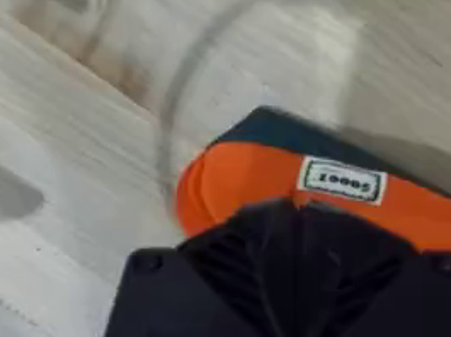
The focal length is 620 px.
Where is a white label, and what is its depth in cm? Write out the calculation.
Position in the image: (329, 177)
Opposite edges: (301, 172), (385, 189)
Apparent size = sqrt((385 - 301)^2 + (189 - 172)^2) = 86 px
Physical size: about 3.6 cm
Depth = focal length * physical size / apparent size = 620 * 3.6 / 86 = 26.0 cm
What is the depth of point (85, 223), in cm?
32.7
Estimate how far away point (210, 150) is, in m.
0.278
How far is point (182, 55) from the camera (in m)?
0.302
